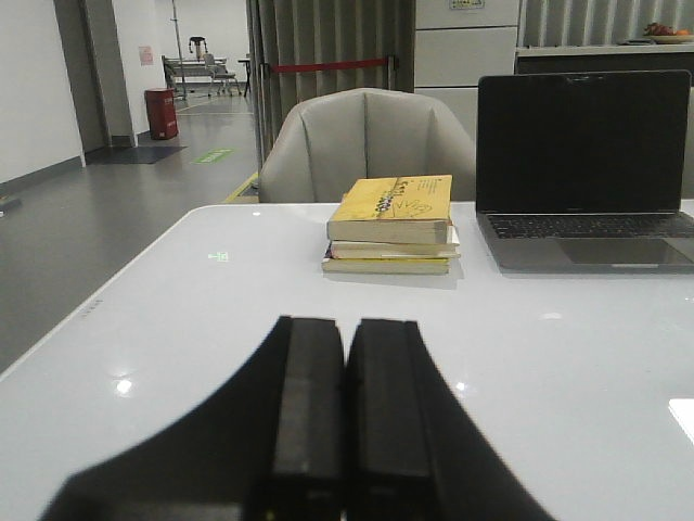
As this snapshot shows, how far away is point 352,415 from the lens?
0.084 meters

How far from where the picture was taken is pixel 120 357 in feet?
1.609

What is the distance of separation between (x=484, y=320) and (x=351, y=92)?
0.794 m

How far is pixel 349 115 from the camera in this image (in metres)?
1.175

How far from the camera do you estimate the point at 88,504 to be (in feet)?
0.193

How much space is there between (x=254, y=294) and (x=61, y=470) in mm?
272

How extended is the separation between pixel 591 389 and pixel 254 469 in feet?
1.370

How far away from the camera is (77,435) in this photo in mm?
393

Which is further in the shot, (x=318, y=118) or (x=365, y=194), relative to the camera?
(x=318, y=118)

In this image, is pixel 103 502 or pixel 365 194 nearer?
pixel 103 502

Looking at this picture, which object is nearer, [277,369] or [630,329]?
[277,369]

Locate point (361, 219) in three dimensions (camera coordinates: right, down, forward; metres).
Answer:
(0.016, -0.020, 0.635)

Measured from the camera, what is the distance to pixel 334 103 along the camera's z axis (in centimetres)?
117.0

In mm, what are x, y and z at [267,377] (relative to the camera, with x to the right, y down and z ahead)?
(-14, 24, 92)

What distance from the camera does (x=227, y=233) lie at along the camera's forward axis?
0.798 meters

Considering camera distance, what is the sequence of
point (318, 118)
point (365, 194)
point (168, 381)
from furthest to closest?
point (318, 118) → point (365, 194) → point (168, 381)

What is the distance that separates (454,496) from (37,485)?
0.377 metres

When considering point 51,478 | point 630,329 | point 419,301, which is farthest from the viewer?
point 419,301

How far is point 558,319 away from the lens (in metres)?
0.525

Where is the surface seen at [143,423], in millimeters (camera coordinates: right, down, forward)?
(-153, 140, 402)

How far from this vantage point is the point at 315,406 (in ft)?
0.282

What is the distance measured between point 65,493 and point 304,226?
0.762 metres

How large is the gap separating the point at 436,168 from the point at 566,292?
598mm
